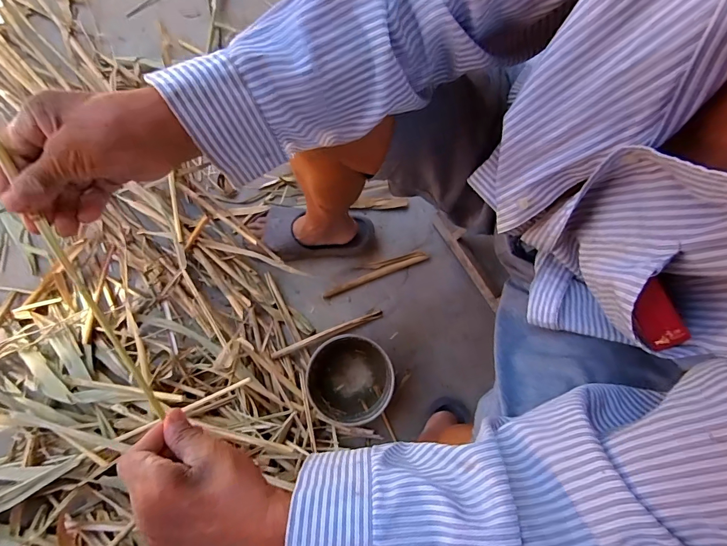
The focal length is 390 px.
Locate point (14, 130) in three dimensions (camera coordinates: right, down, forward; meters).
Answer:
(-0.248, -0.101, 0.277)

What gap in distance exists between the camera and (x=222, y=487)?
27.5cm

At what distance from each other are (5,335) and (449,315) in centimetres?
86.5

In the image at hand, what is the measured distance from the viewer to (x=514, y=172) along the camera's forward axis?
0.316 meters

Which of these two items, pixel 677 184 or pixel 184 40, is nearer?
pixel 677 184

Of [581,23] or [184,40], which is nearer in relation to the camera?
[581,23]

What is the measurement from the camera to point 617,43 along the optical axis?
0.218 m

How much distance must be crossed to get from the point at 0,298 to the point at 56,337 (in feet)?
0.603

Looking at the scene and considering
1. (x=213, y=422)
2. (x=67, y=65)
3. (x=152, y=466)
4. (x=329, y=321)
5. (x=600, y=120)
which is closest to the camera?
(x=600, y=120)

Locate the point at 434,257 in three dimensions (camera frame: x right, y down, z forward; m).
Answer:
(0.155, -0.035, 0.855)

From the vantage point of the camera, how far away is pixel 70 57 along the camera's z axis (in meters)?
0.966

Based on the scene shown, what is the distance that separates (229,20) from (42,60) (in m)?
0.482

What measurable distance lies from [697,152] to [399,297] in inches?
24.61

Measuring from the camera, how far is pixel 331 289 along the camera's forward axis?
812 mm

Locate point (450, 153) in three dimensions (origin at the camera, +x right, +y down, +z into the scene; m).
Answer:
(0.096, -0.133, 0.434)

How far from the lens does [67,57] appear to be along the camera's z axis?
3.183 feet

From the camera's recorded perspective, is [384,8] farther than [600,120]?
Yes

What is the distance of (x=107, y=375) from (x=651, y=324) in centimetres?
84.6

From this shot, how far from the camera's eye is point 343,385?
0.765 m

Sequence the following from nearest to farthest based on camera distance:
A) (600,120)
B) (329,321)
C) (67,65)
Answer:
(600,120), (329,321), (67,65)

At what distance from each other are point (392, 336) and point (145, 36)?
3.184 ft

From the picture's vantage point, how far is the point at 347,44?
0.298 metres

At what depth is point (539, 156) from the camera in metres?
0.292
